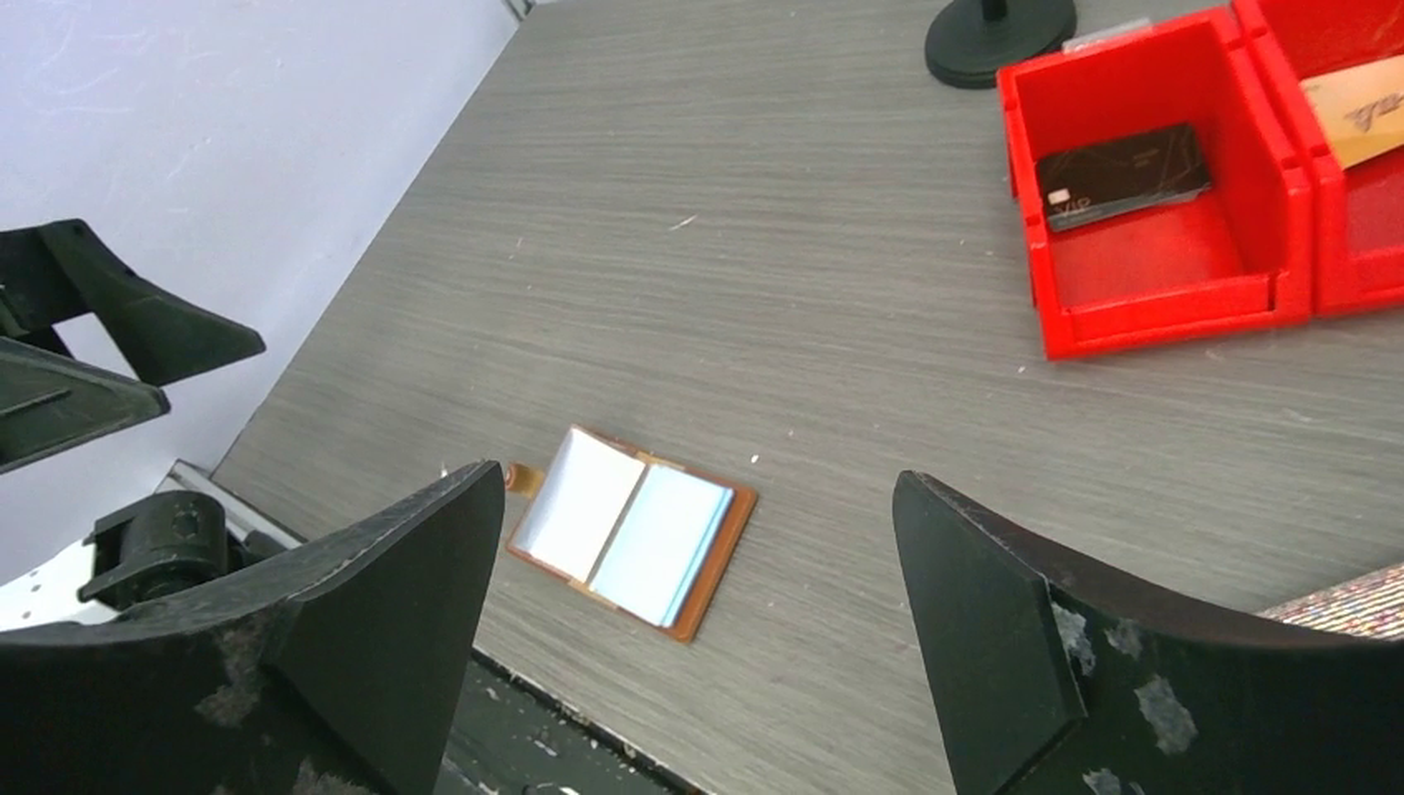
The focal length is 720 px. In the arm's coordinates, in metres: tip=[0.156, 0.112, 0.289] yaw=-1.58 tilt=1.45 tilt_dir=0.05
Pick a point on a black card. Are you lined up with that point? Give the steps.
Black card: at (1123, 174)
Spot straight below the gripper: (936, 693)
Gap right in the picture ≈ 0.164 m
Gap up in the picture ≈ 0.287 m
Picture right, in the arm's axes = (cos(yaw), sin(yaw)) = (cos(-1.58), sin(-1.58)) = (-0.009, -1.000)
Picture up, in the arm's axes = (-sin(yaw), cos(yaw)) = (1.000, -0.009)
Move = gap right × picture right + gap up × picture up = 0.164 × (-0.009, -1.000) + 0.287 × (1.000, -0.009) = (0.286, -0.167) m
Goal = tip + move = (0.156, 0.112) + (0.286, -0.167) = (0.442, -0.055) m
Length of the move = √(0.286² + (-0.167)²) = 0.331 m
Lined up (within 0.02 m)? 0.331 ≥ 0.02, so no
